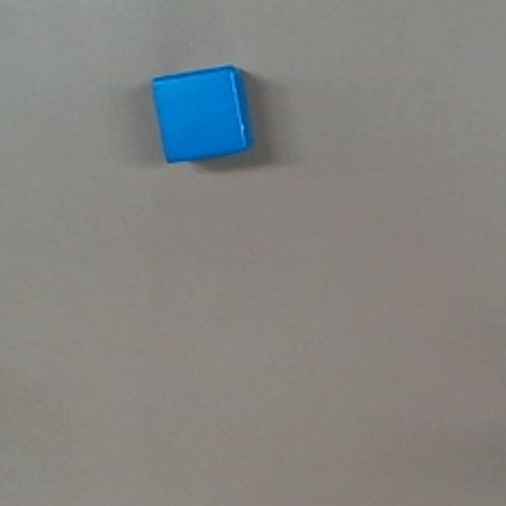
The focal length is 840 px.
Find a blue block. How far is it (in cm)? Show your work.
Position in the image: (201, 106)
Edges: (158, 122), (247, 106)
Size in the image = sqrt((247 - 158)^2 + (122 - 106)^2) = 90 px
True size: about 5.3 cm
Depth = focal length * true size / size in the image = 840 * 5.3 / 90 = 49.5 cm
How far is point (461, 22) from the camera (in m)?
0.514
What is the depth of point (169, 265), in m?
0.567
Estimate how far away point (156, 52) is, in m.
0.526
